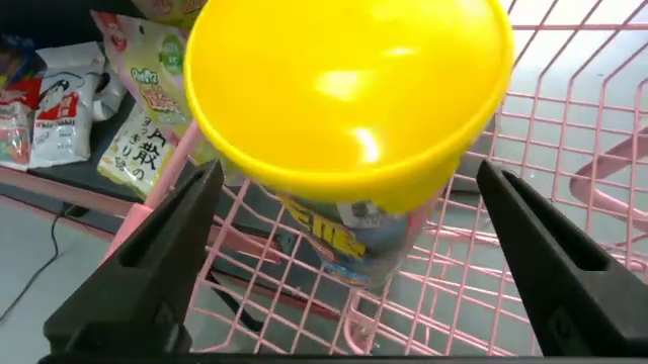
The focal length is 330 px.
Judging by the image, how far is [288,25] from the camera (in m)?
0.073

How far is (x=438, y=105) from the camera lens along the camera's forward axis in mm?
62

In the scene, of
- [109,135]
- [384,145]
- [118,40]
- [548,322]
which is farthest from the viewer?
[109,135]

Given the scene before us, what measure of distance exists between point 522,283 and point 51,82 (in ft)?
2.468

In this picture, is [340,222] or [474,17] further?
[340,222]

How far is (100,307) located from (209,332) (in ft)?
3.219

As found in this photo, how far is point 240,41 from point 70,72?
26.49 inches

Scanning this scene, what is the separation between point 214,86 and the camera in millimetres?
70

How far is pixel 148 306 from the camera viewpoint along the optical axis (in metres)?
0.071

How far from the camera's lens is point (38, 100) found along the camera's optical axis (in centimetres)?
58.1

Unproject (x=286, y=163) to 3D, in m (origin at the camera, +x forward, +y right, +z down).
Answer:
(0.061, -0.007, -0.003)

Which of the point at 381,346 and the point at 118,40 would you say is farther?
the point at 381,346

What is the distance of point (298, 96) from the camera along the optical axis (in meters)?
0.067

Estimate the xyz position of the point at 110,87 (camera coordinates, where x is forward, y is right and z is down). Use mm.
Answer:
(574, -365, -164)

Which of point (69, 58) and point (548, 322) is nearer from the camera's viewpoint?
point (548, 322)

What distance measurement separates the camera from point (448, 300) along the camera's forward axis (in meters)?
0.683

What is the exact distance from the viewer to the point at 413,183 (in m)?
0.065

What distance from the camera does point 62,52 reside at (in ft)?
1.906

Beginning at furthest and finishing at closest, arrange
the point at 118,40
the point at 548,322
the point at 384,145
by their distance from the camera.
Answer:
the point at 118,40, the point at 548,322, the point at 384,145

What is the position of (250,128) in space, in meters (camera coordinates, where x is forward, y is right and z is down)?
(0.065, -0.014, -0.010)

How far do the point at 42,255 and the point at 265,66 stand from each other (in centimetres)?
142.2

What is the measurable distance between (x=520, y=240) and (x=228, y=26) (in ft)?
0.312
